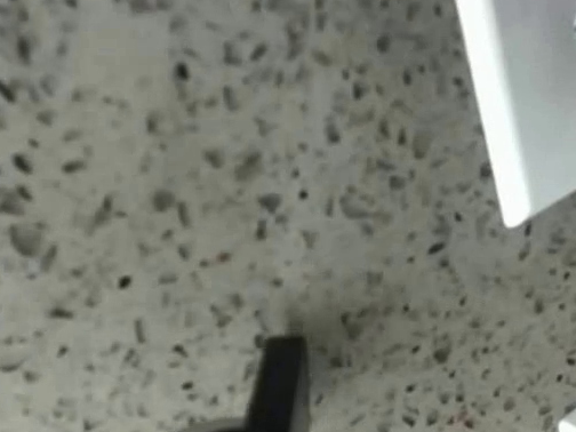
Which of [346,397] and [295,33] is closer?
[295,33]

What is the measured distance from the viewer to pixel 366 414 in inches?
6.76

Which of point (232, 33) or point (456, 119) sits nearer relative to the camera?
point (232, 33)

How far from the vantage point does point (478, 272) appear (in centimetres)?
17.7

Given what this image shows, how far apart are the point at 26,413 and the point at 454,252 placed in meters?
0.09

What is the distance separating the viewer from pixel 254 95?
144mm

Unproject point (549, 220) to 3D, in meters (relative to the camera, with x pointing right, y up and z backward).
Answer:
(0.058, -0.001, -0.183)

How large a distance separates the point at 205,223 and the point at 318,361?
3.8 centimetres

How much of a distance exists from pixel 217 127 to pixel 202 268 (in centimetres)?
2.4

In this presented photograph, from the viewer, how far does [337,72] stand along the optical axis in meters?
0.15

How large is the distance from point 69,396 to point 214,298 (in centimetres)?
2.9

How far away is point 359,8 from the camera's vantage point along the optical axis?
0.15 m

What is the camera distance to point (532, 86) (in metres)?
0.17

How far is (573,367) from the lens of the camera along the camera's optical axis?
0.20 metres

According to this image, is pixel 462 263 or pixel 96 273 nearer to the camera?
pixel 96 273

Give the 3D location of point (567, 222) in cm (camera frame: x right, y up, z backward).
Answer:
(6.4, -0.1, -18.5)

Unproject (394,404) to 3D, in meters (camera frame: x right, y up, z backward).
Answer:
(0.023, -0.040, -0.175)

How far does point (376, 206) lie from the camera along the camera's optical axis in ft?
0.53

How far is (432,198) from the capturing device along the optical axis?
166 millimetres

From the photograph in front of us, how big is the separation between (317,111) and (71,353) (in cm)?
5.8

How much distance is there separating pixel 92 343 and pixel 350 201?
0.05 metres
